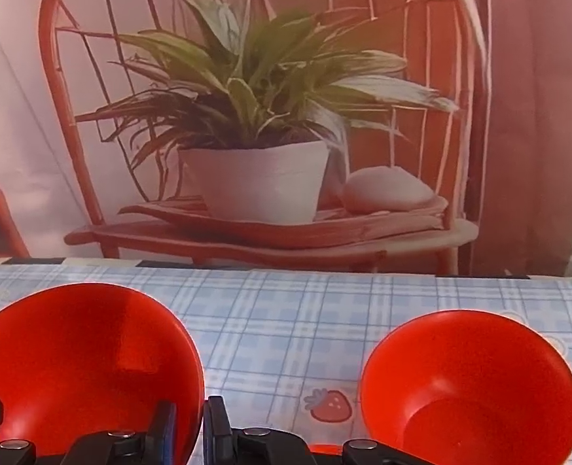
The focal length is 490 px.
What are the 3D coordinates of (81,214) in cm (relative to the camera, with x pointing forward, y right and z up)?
(54.0, -23.8, 2.5)

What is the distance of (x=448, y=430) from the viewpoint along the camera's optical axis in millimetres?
252

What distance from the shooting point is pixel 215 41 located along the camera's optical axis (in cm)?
39.5

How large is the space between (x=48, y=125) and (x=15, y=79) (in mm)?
63

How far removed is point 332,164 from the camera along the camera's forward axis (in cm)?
45.4

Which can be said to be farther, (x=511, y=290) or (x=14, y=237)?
(x=14, y=237)

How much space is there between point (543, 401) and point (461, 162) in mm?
261

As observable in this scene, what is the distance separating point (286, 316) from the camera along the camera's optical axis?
1.160 ft

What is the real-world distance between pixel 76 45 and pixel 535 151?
0.435 m

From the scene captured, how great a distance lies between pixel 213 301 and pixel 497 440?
234 mm

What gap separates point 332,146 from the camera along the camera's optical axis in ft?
1.456

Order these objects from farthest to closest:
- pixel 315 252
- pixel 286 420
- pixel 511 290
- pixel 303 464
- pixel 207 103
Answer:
pixel 315 252 > pixel 207 103 > pixel 511 290 > pixel 286 420 > pixel 303 464

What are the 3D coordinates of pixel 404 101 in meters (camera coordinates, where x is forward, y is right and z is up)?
(0.405, 0.104, 0.113)

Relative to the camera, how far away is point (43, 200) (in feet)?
1.737

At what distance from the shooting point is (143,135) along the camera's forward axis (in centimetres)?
46.0

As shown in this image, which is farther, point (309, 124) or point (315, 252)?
point (315, 252)

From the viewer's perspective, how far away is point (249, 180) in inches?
18.42

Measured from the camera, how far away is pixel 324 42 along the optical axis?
38.3 cm

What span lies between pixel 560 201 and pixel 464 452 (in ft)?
0.995

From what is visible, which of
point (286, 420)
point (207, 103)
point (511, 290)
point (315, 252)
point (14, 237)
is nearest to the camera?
point (286, 420)

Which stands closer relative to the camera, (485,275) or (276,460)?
(276,460)

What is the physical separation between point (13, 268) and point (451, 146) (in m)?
0.461

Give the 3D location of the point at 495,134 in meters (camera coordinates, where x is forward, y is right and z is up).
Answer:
(0.414, 0.193, 0.092)
